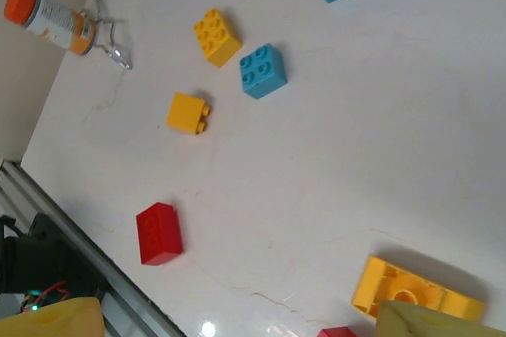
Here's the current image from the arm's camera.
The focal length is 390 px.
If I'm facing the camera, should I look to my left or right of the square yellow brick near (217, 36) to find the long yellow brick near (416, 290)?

left

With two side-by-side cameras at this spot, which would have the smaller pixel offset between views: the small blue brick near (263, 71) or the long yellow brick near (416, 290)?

the small blue brick

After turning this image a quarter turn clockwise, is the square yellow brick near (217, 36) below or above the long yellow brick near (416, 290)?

above

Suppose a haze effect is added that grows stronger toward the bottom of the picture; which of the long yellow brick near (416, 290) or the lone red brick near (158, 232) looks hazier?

the long yellow brick

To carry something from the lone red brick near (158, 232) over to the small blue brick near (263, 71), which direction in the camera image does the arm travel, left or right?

right

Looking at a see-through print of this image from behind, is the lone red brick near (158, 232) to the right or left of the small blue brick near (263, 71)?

right

